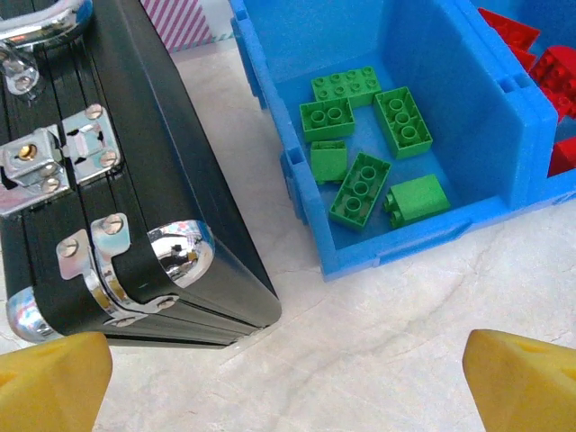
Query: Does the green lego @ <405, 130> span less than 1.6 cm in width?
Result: nope
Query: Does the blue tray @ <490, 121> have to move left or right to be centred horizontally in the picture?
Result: left
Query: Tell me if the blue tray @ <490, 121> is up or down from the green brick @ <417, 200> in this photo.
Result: up
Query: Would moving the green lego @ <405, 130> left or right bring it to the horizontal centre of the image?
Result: left
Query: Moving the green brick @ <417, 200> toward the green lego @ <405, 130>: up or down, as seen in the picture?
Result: up
